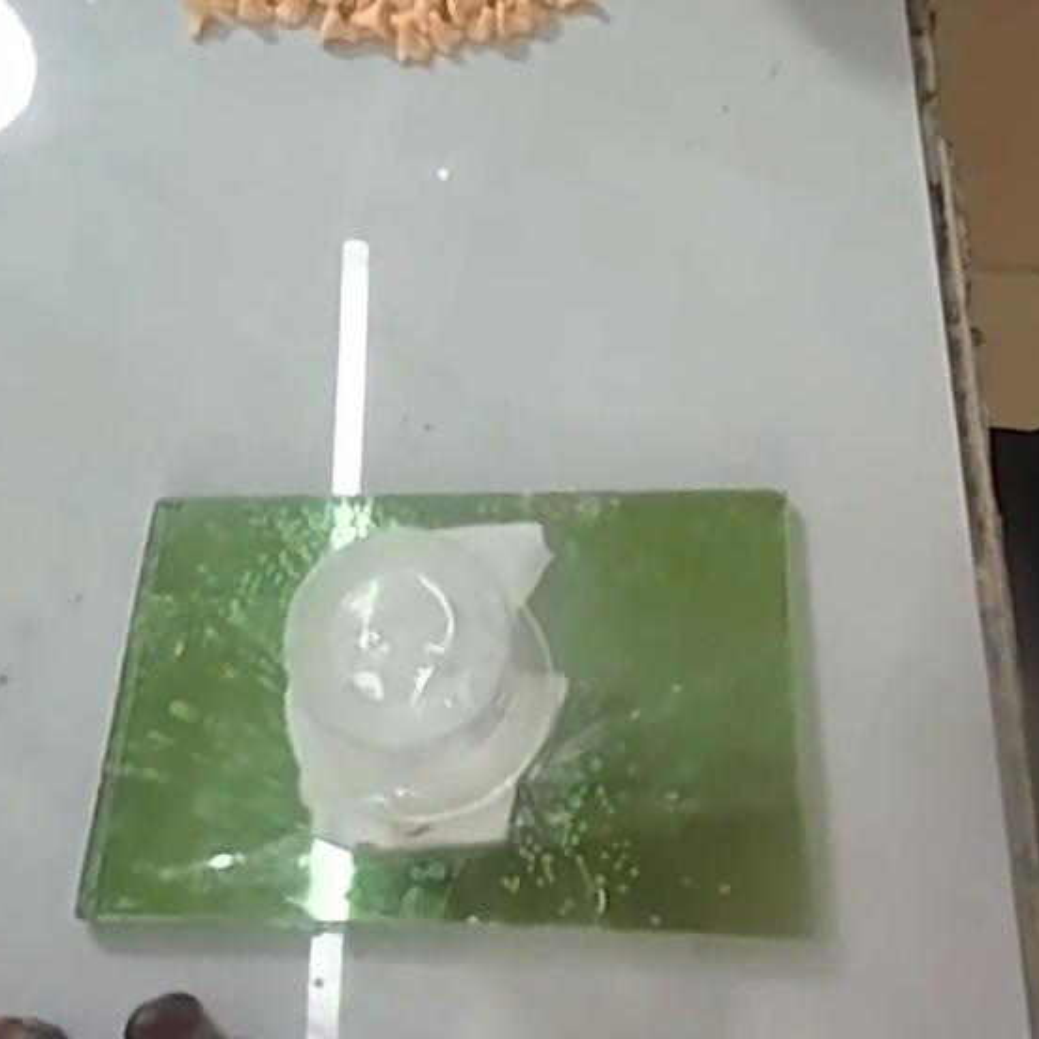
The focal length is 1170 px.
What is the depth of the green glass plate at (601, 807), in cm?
17.6
